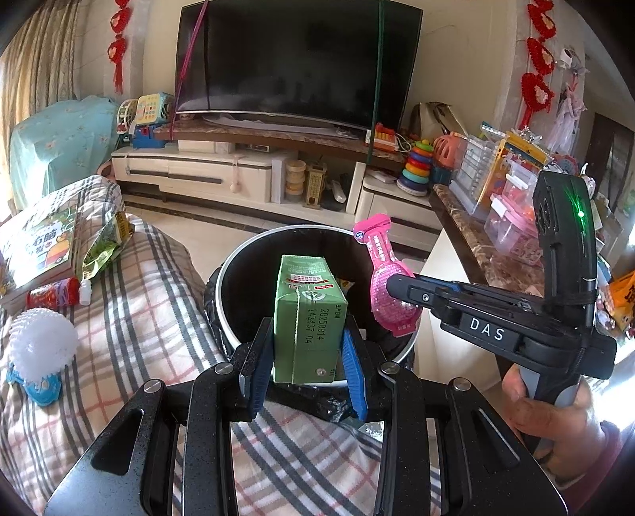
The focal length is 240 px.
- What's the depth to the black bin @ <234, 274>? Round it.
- 24 centimetres
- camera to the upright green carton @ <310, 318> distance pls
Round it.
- 10 centimetres
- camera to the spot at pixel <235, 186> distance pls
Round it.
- 108 centimetres
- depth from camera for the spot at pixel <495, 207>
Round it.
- 42 centimetres
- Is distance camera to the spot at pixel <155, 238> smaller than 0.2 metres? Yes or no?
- No
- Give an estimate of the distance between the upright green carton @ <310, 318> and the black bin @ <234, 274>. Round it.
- 16 centimetres
